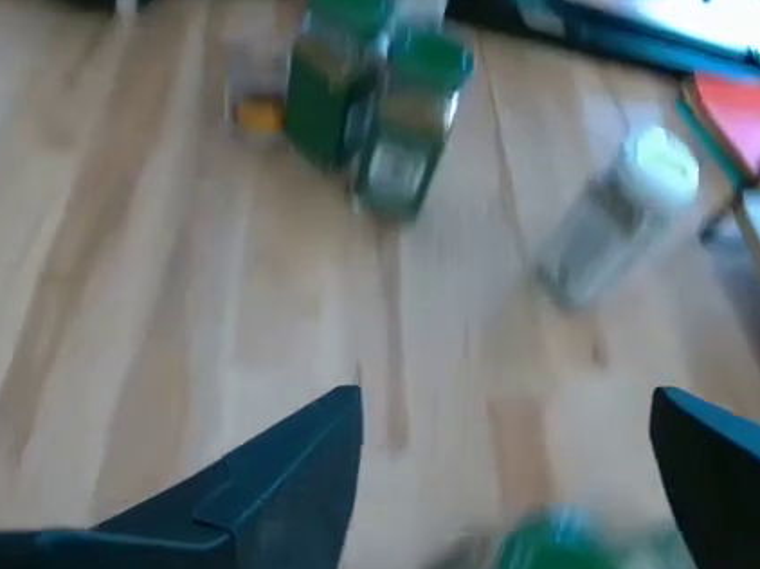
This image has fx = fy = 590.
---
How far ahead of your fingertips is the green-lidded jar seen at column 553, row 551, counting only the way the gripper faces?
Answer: 4 cm.
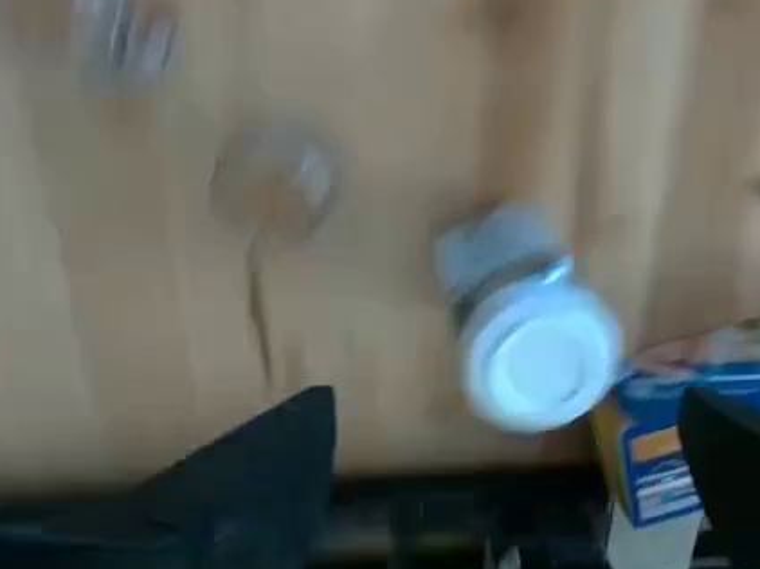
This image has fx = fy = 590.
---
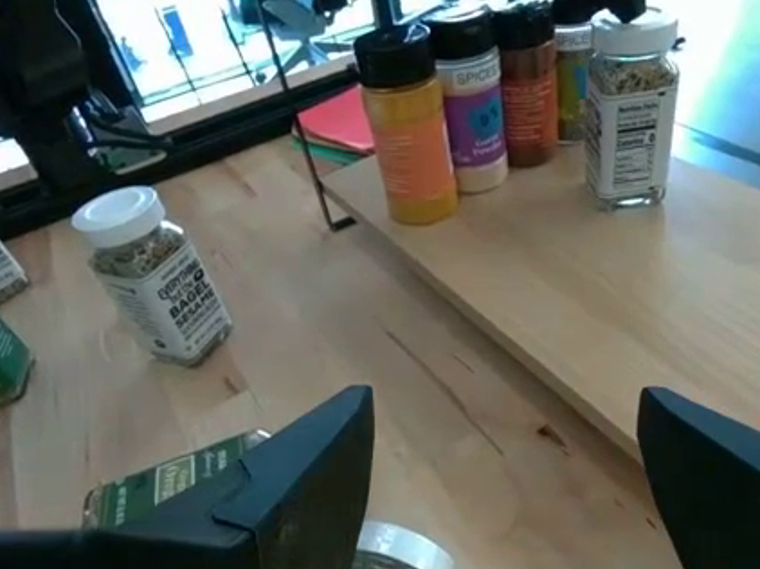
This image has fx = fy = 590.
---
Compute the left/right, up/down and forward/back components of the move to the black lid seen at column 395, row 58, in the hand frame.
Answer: Looks like 4 cm left, 7 cm up and 24 cm forward.
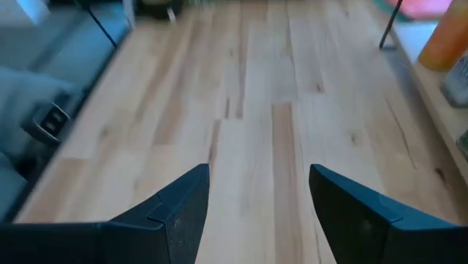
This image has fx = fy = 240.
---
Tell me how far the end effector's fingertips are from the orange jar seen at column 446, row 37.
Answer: 35 cm.
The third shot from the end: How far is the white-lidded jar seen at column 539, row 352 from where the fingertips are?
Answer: The fingertips are 6 cm from the white-lidded jar seen at column 539, row 352.
